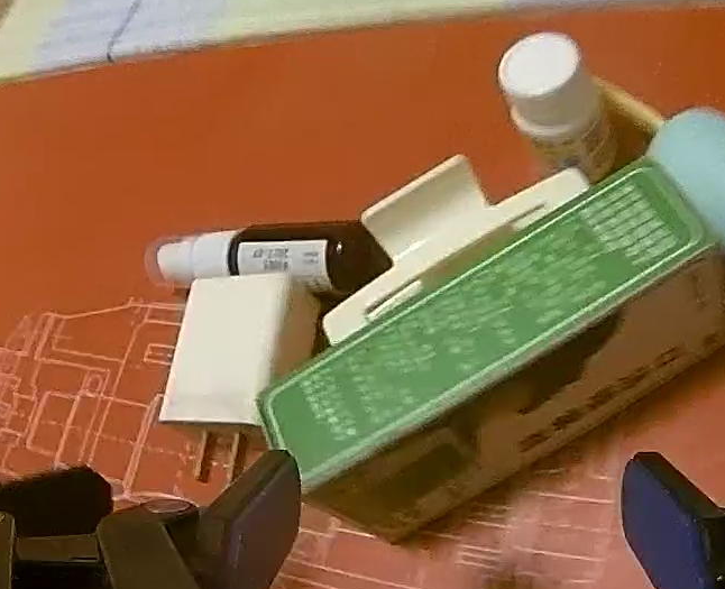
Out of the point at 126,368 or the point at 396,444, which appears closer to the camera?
the point at 396,444

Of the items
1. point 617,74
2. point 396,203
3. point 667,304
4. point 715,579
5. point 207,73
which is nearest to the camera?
point 715,579

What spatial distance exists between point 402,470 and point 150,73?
271mm

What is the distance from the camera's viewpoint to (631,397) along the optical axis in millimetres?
216

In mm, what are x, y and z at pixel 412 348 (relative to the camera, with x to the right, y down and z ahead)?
(11, 12, 194)

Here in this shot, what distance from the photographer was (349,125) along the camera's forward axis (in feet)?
1.040

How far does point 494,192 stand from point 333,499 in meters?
0.122

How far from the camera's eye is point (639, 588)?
0.197 meters

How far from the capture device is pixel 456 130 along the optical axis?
29.2cm

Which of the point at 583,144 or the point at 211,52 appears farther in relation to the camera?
the point at 211,52

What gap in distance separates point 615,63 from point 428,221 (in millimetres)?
97

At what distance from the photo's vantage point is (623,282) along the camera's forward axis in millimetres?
178

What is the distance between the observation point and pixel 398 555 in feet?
0.760

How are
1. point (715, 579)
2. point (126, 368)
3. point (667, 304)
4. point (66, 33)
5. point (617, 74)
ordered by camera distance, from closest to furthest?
point (715, 579) < point (667, 304) < point (617, 74) < point (126, 368) < point (66, 33)

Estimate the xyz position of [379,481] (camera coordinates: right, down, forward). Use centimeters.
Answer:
(0.4, 4.5, 19.9)

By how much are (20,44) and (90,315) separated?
23.4 centimetres

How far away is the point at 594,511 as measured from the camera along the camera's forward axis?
0.212 metres

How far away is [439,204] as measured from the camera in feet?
0.785

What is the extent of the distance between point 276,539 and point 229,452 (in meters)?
0.154

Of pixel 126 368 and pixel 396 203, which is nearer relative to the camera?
pixel 396 203

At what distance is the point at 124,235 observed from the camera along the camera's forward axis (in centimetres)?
34.8

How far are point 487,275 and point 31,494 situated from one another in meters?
0.119

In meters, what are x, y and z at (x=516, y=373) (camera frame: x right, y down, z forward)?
(0.034, 0.017, 0.183)
